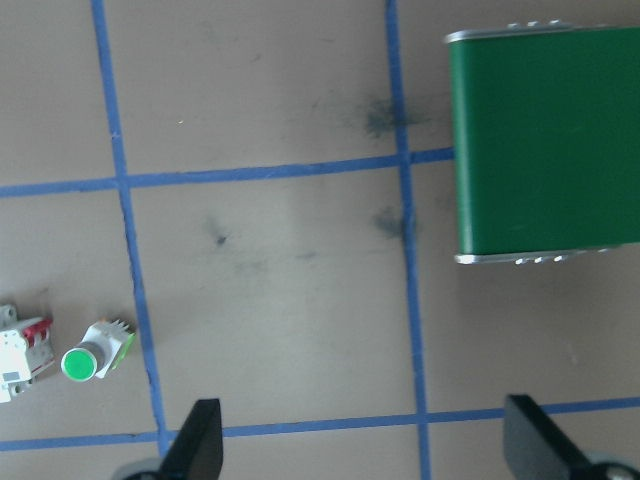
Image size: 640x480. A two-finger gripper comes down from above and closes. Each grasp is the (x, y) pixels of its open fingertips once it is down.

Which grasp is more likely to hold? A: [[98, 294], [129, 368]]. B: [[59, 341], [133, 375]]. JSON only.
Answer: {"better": "B", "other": "slips"}

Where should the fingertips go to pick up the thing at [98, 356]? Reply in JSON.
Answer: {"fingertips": [[71, 333], [127, 364]]}

